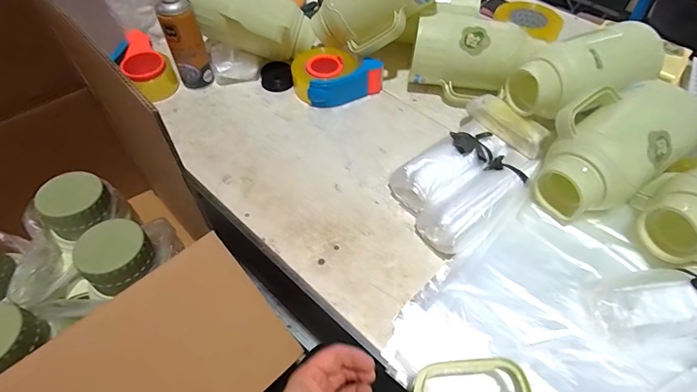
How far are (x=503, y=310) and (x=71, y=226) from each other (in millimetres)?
630

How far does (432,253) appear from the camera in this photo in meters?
0.585

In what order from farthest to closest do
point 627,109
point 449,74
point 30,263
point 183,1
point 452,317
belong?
point 449,74 > point 183,1 > point 627,109 > point 30,263 > point 452,317

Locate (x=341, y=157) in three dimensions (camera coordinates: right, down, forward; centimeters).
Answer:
(-1.3, -6.9, 68.4)

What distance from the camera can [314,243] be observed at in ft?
1.921

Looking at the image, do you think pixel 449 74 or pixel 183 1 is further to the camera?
pixel 449 74

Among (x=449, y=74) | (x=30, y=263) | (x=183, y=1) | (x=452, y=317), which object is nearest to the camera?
(x=452, y=317)

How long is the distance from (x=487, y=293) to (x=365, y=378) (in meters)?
0.226

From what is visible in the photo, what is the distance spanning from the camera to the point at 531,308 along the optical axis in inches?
19.83

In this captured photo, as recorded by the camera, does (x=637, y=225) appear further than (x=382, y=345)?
Yes

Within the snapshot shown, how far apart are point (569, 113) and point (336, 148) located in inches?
14.52

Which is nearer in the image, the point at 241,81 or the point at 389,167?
the point at 389,167

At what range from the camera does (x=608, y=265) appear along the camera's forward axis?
0.547 m

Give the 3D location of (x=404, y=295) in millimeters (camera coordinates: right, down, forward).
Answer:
(78, 139, 538)

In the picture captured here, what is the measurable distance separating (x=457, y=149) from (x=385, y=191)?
0.447 ft

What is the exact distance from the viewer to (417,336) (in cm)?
49.1

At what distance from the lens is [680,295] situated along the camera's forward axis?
1.565 ft

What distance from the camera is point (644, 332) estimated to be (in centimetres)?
46.6

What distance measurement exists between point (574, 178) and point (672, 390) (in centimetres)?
27.4

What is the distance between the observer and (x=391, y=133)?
735 millimetres

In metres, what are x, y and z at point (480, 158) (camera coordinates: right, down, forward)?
(0.218, -0.063, 0.639)

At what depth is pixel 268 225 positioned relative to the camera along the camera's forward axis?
0.602 m

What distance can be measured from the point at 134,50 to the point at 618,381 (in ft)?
3.127
